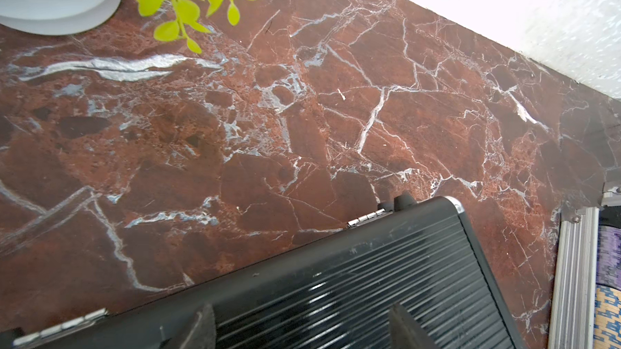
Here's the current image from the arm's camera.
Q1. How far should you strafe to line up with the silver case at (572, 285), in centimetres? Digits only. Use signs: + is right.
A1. +28.1

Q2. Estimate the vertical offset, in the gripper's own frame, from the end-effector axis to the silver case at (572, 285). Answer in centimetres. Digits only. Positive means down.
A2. +11.6

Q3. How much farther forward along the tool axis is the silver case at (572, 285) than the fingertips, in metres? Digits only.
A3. 0.117

